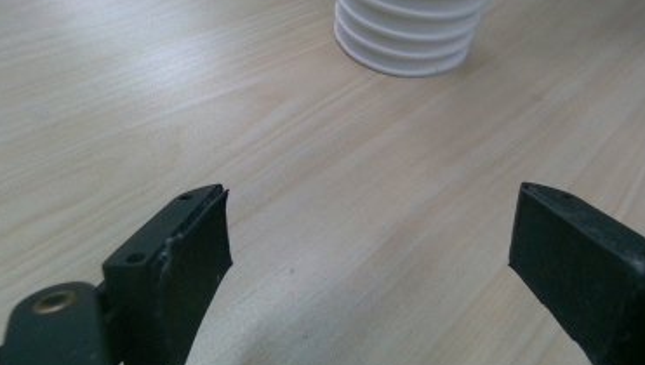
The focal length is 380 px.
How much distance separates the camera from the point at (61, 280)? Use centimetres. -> Maybe 13.8 cm.
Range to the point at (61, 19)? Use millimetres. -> About 232 mm from the camera.
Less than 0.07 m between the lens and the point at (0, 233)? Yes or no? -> no
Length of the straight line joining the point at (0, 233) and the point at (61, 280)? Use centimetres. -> It comes to 3.4 cm.
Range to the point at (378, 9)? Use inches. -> Maybe 7.6 in.
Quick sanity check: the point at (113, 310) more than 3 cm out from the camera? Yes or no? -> yes
